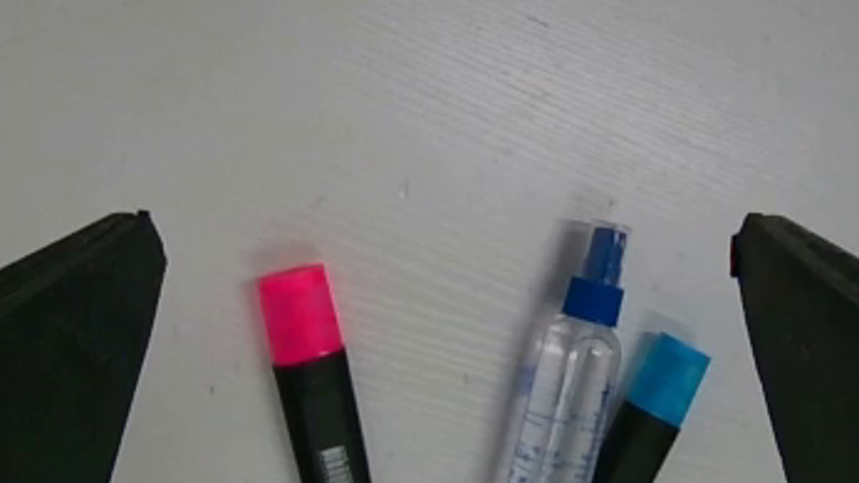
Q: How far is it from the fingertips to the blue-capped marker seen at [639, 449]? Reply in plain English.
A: The blue-capped marker seen at [639, 449] sits 279 mm from the gripper's fingertips.
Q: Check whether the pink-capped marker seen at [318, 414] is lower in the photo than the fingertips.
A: Yes.
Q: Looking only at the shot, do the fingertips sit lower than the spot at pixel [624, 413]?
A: No.
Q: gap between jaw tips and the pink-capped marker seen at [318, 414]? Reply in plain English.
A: From the fingertips, the distance to the pink-capped marker seen at [318, 414] comes to 234 mm.
